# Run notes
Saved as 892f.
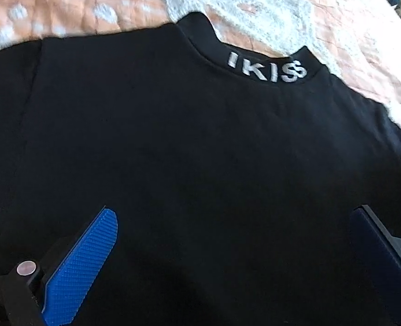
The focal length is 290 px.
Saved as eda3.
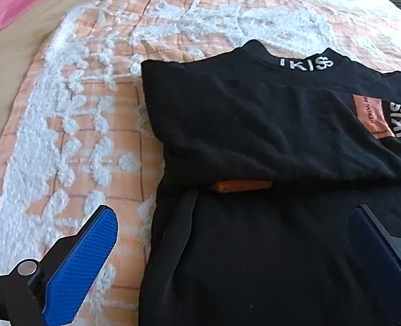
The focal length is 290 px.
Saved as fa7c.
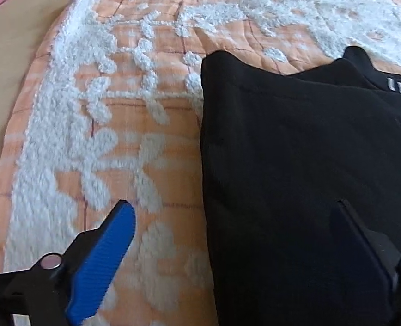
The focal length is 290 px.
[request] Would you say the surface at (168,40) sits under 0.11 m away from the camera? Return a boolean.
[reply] false
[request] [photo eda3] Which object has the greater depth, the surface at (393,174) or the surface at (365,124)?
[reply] surface at (365,124)
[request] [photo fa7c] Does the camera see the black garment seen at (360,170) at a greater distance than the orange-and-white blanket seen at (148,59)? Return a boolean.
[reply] false
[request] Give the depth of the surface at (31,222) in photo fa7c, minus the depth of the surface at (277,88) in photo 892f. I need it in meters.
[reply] -0.074
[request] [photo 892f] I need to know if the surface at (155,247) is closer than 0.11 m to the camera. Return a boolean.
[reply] false
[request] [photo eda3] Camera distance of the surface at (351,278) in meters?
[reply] 0.165
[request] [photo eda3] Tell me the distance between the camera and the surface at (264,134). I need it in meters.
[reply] 0.239
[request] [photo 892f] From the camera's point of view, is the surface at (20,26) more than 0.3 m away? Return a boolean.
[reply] false
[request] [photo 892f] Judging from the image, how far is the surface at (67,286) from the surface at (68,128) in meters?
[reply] 0.097
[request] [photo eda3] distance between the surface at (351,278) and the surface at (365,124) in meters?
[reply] 0.179
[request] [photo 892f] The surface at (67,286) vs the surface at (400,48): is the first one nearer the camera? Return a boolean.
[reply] true
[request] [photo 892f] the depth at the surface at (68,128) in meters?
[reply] 0.148
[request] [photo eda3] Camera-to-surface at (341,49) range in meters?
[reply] 0.423
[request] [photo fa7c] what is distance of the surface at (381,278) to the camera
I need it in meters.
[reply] 0.063
